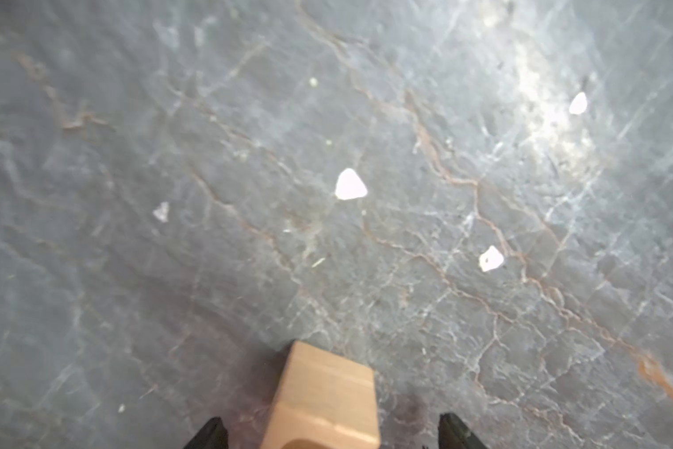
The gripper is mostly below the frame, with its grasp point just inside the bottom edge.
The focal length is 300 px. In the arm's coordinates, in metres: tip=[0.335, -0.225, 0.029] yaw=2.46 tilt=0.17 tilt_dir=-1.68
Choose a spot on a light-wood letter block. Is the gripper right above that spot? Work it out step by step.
Light-wood letter block: pixel (323, 434)
Where the gripper would land: (333, 430)
Error right in the image ≈ -0.002 m
Error up in the image ≈ 0.011 m
Image right, in the arm's axes = (cos(yaw), sin(yaw)) = (cos(2.46), sin(2.46)) = (-0.777, 0.630)
Image up, in the arm's axes = (-sin(yaw), cos(yaw)) = (-0.630, -0.777)
Move = error right × image right + error up × image up = -0.002 × (-0.777, 0.630) + 0.011 × (-0.630, -0.777) = (-0.005, -0.010) m
Target = tip + move = (0.335, -0.225) + (-0.005, -0.010) = (0.330, -0.235) m
Length of the move = √((-0.005)² + (-0.010)²) = 0.011 m
Lined up (within 0.02 m)? 0.011 < 0.02, so yes
